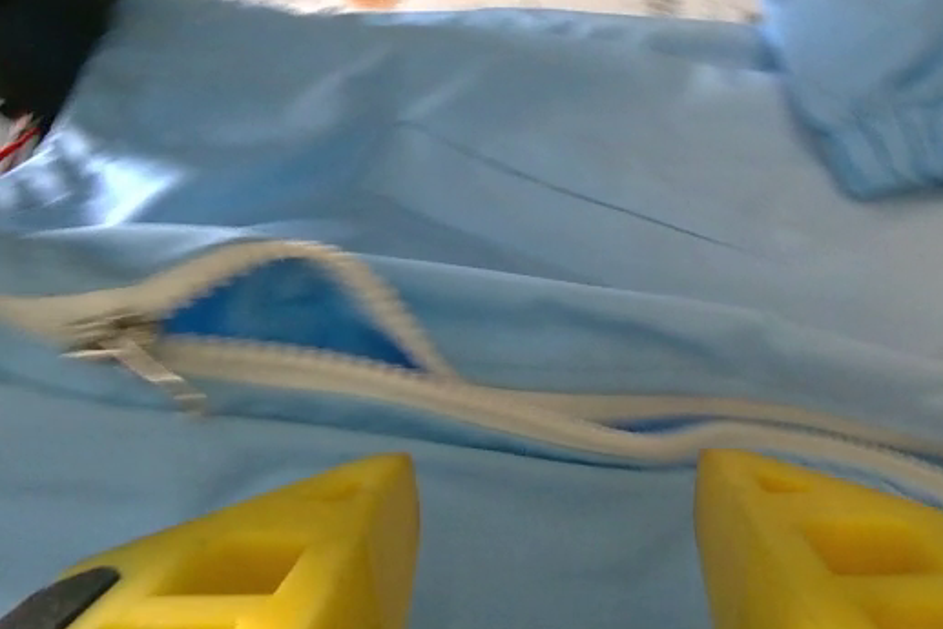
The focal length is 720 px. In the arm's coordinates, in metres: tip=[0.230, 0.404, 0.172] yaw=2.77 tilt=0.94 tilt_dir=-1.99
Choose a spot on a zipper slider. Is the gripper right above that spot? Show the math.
Zipper slider: pixel (124, 338)
Going straight down, the gripper lands at: (525, 550)
Error right in the picture ~ -0.073 m
Error up in the picture ~ 0.027 m
Picture right, in the arm's axes = (cos(yaw), sin(yaw)) = (cos(2.77), sin(2.77)) = (-0.932, 0.363)
Picture up, in the arm's axes = (-sin(yaw), cos(yaw)) = (-0.363, -0.932)
Move = error right * picture right + error up * picture up = -0.073 * (-0.932, 0.363) + 0.027 * (-0.363, -0.932) = (0.058, -0.052) m
Goal = tip + move = (0.230, 0.404) + (0.058, -0.052) = (0.288, 0.352) m
Distance to move = sqrt(0.058**2 + (-0.052)**2) = 0.078 m
Lined up (within 0.02 m)? 0.078 >= 0.02, so no
